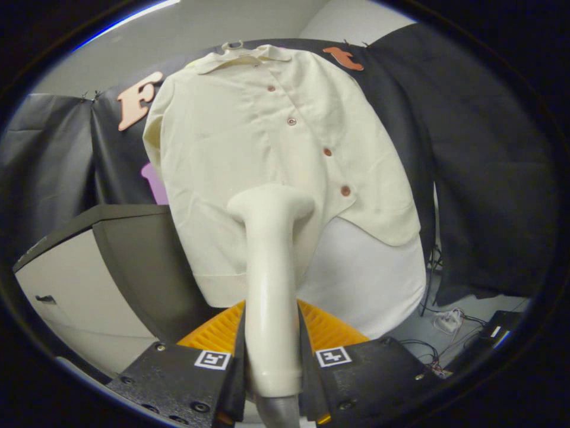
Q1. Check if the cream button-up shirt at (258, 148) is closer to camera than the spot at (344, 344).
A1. no

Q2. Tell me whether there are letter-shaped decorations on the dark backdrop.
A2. Yes, there are.

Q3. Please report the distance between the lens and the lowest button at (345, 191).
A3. 29.3 cm

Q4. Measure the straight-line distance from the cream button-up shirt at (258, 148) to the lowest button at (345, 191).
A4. 15.4 cm

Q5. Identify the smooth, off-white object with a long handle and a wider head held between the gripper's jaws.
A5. It looks like a handheld garment steamer.

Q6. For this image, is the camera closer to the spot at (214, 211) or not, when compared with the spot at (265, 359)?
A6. no

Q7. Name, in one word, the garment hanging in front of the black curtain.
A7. Shirt

